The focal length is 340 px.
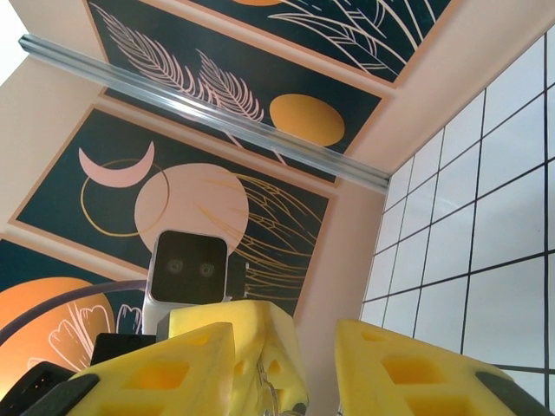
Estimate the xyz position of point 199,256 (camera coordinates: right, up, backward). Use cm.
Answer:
(-4.5, -2.6, -19.9)

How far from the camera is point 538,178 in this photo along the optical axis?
0.344m

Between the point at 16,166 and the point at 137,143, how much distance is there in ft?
0.843

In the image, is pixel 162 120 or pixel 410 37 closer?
pixel 410 37

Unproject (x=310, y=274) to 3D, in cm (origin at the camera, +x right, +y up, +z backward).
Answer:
(7.2, -13.8, -75.6)

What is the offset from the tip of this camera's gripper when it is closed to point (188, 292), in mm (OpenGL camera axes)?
(-51, -11, -97)

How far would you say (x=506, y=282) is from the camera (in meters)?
0.335

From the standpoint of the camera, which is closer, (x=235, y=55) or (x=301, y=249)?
(x=235, y=55)

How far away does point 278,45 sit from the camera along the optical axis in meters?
0.618

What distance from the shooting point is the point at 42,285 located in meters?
0.664

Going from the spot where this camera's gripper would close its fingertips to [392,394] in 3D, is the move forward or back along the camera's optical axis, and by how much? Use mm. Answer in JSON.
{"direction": "back", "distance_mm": 36}

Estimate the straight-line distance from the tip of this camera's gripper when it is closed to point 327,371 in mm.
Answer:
653

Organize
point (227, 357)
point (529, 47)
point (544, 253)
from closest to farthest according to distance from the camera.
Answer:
point (227, 357)
point (544, 253)
point (529, 47)

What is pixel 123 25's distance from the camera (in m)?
0.696

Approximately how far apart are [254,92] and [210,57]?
11.4 centimetres

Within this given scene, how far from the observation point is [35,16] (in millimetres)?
768

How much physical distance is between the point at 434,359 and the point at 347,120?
2.330ft

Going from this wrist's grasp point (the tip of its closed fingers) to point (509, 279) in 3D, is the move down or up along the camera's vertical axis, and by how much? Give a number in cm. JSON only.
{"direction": "down", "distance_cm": 3.2}

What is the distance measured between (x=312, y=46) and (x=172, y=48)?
30.8 centimetres

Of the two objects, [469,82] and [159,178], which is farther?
[159,178]

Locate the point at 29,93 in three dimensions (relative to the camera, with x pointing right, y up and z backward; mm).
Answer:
(-587, 281, -804)

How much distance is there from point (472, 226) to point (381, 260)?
0.858ft

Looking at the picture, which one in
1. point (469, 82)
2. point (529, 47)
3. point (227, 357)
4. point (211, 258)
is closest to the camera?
point (227, 357)

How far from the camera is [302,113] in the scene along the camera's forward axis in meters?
0.761

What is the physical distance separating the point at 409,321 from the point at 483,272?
0.478ft

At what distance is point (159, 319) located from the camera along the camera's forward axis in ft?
0.620

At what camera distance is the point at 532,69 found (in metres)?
0.418
